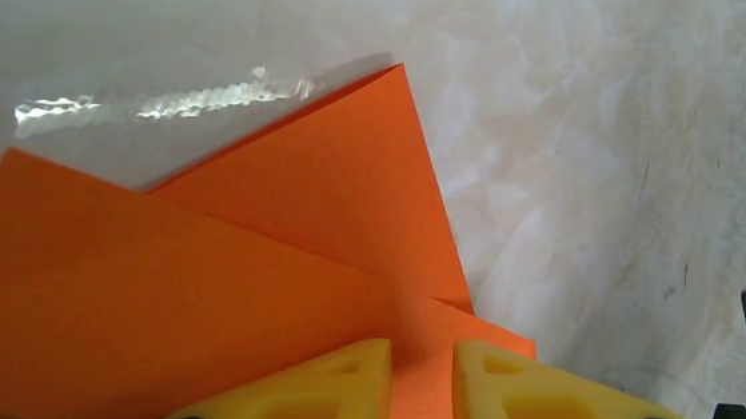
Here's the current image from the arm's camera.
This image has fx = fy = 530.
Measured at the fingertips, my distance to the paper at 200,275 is 45 millimetres.
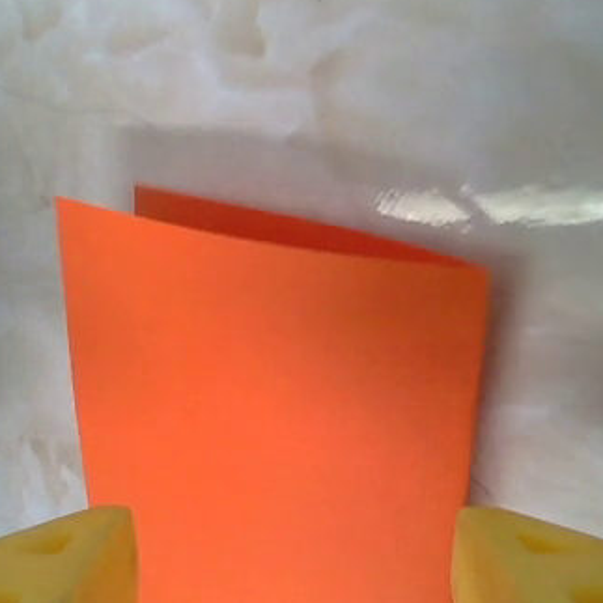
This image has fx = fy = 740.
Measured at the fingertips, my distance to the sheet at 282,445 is 42 millimetres.
